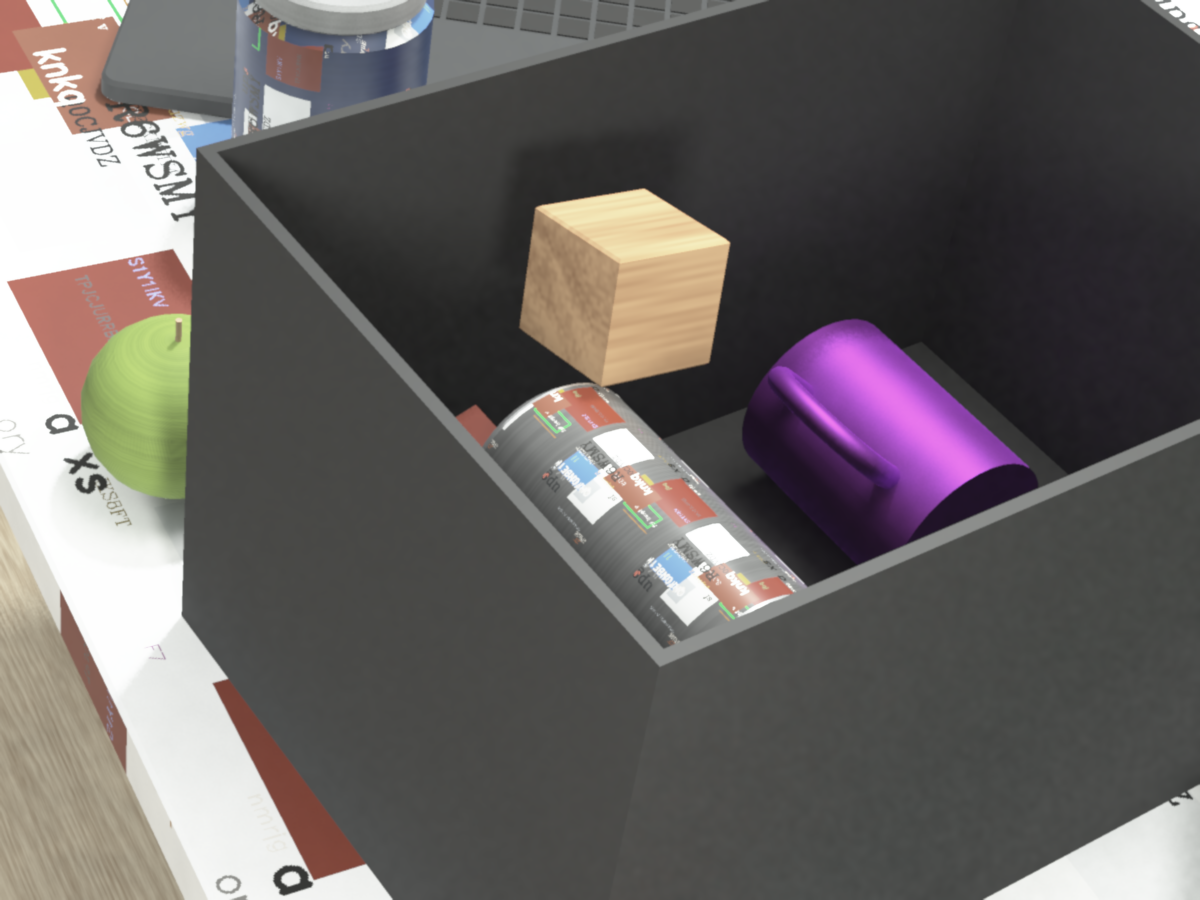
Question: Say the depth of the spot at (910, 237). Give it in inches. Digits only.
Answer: 43.1

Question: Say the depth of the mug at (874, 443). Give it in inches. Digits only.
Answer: 39.0

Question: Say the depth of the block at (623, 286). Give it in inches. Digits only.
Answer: 32.8

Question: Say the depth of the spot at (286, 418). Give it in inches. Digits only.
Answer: 32.7

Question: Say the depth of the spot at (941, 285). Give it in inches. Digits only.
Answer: 44.4

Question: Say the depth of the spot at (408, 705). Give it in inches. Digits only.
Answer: 32.3

